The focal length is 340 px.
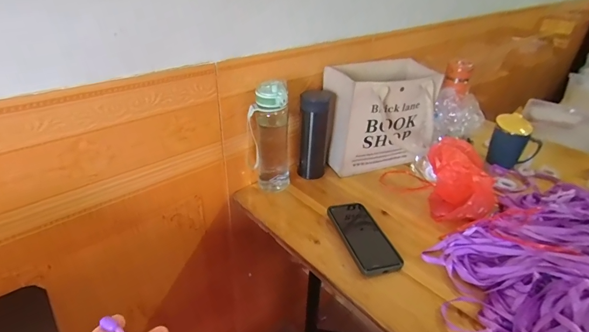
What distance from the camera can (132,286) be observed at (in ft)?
2.118

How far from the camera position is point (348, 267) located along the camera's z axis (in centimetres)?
55.7

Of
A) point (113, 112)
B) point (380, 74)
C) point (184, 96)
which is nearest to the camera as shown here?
point (113, 112)

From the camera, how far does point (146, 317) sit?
0.705 meters

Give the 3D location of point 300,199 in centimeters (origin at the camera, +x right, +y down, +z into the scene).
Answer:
(1.3, 7.0, 71.2)

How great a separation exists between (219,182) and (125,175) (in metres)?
0.186

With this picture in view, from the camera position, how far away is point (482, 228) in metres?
0.570

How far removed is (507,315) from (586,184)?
52.2 centimetres

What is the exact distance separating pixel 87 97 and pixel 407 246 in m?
0.558

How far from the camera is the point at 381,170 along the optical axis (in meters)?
0.812

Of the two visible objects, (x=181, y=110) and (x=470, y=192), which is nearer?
(x=181, y=110)

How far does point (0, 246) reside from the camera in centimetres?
47.0

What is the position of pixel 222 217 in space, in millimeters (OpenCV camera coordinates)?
(-158, 113, 738)

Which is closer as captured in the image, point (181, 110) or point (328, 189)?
point (181, 110)

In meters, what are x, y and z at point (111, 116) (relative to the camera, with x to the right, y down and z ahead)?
(-0.268, -0.072, 0.494)

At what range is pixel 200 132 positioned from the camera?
0.608m

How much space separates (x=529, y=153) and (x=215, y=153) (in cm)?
74.1

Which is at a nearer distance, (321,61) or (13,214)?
(13,214)

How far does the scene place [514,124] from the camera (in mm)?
844

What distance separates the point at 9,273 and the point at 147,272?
0.215 meters

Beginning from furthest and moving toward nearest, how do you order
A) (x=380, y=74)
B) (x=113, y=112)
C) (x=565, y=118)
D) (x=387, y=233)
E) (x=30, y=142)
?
1. (x=565, y=118)
2. (x=380, y=74)
3. (x=387, y=233)
4. (x=113, y=112)
5. (x=30, y=142)

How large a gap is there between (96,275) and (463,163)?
0.691 m

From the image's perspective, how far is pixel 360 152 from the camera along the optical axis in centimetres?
76.6
